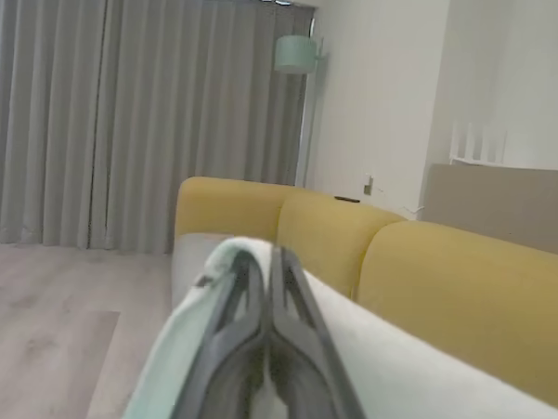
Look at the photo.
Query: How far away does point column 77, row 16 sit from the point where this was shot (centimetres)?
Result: 320.8 cm
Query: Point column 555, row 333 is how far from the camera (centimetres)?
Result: 81.9 cm
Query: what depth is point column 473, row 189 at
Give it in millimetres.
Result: 1576 mm
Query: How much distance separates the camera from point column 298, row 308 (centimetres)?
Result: 8.5 cm
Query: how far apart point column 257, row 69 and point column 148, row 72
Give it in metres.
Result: 0.831 m
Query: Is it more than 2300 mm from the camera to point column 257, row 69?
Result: yep
